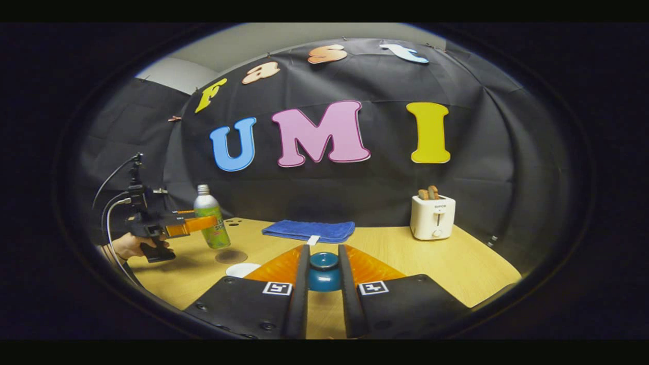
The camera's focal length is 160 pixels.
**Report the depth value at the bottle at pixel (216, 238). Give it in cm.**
27.5 centimeters.

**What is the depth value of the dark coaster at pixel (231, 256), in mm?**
367 millimeters.

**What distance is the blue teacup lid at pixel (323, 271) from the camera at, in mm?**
107 millimeters.

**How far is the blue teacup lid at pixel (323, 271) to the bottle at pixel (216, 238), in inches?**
12.2 inches.

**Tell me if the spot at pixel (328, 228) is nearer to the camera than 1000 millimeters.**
Yes.

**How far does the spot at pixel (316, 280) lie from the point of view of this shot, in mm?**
100 millimeters.

